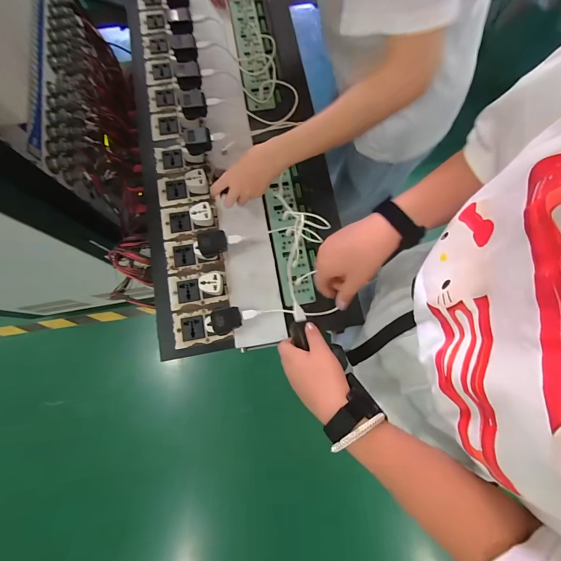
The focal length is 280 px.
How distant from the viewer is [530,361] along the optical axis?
0.561ft

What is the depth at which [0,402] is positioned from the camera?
1.144 meters

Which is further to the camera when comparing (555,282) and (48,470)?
(48,470)

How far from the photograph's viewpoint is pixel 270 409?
1307 mm

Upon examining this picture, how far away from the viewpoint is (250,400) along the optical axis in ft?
4.365

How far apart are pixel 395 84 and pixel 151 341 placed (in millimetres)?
1470

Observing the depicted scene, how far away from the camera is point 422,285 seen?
0.972ft

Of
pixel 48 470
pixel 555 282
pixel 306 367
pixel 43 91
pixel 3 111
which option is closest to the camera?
pixel 555 282

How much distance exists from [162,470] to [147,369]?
18.35 inches

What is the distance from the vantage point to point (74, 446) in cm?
115.1

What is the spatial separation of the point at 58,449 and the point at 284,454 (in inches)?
36.04

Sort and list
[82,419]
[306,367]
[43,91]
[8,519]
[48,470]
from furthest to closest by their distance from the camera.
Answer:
[82,419], [48,470], [8,519], [43,91], [306,367]

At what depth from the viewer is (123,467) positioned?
3.594 ft

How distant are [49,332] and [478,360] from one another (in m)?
1.638

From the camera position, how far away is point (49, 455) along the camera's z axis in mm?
1118

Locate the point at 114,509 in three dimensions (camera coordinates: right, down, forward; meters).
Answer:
(-0.575, 0.798, 0.977)

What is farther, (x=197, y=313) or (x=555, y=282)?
(x=197, y=313)

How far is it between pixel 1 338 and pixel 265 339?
4.542 ft

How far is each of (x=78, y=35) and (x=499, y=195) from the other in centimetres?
86.8

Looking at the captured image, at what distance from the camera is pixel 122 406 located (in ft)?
4.171

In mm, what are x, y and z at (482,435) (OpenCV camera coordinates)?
(151, 116, 210)

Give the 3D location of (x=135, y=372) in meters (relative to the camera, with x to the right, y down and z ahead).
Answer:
(-0.709, 0.451, 1.370)

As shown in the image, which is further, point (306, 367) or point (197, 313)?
point (197, 313)
